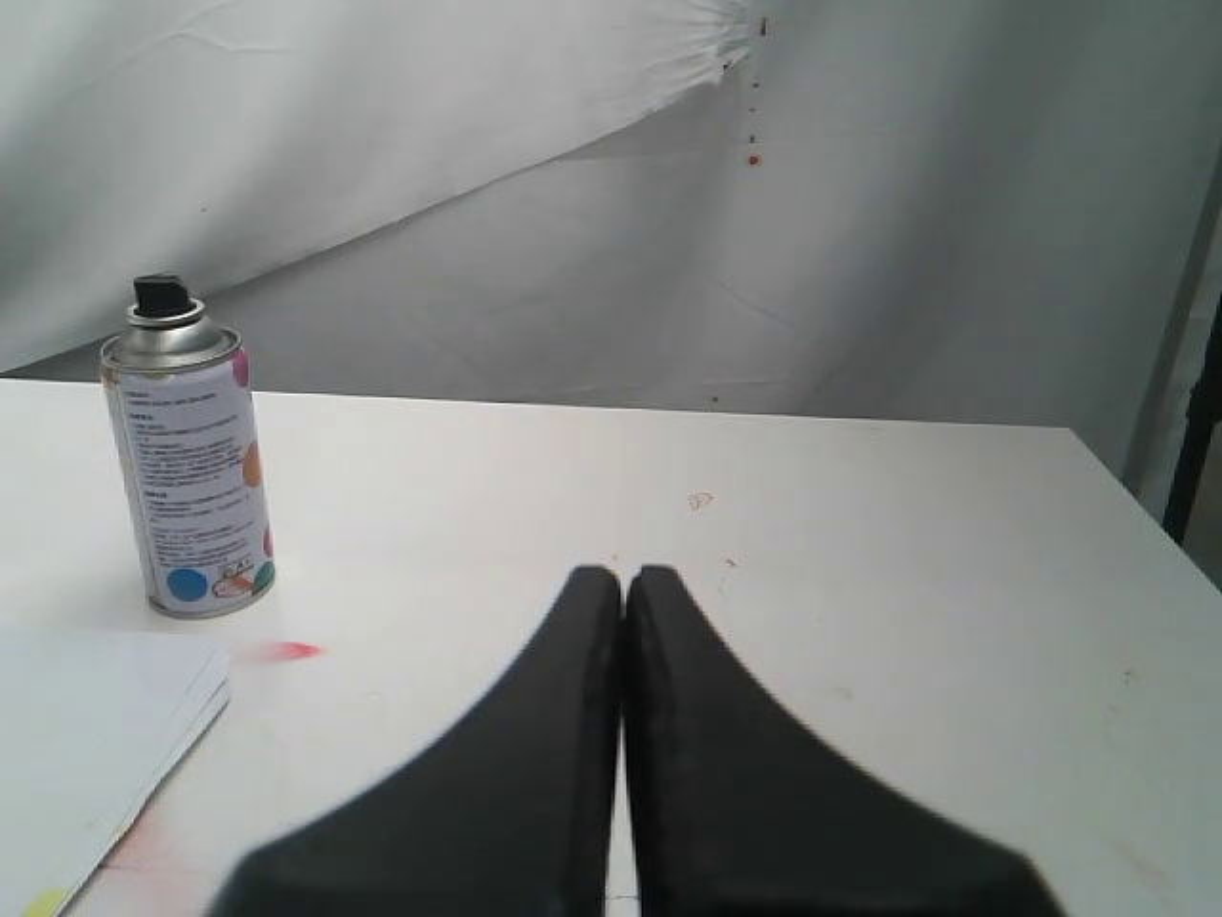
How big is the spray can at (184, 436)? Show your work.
Physical size: about 16.7 cm
Edge pixels: (161, 273), (210, 618)
Apparent size = sqrt((210 - 161)^2 + (618 - 273)^2) = 348 px
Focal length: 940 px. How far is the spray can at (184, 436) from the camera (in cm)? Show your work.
Depth = focal length * physical size / apparent size = 940 * 16.7 / 348 = 45.1 cm
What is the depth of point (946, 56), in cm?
87.2
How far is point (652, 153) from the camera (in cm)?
91.2
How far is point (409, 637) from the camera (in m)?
0.459
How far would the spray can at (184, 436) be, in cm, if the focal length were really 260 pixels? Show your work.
Depth = focal length * physical size / apparent size = 260 * 16.7 / 348 = 12.5 cm
